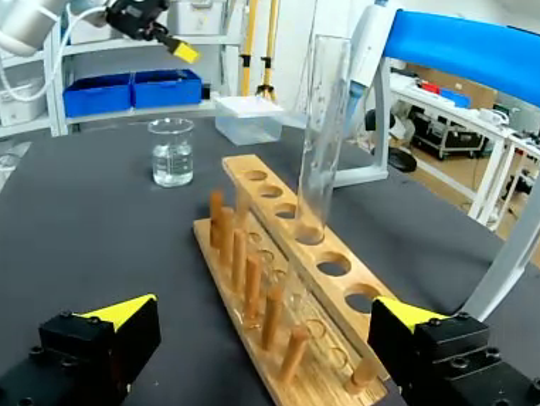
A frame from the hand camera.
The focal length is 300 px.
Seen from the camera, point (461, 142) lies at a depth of 2.89 metres.
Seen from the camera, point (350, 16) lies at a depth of 2.40 metres.
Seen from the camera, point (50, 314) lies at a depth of 0.20 metres.
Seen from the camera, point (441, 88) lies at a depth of 1.77 metres.
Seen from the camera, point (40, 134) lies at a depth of 1.57 metres.
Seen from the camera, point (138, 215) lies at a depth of 0.34 metres.
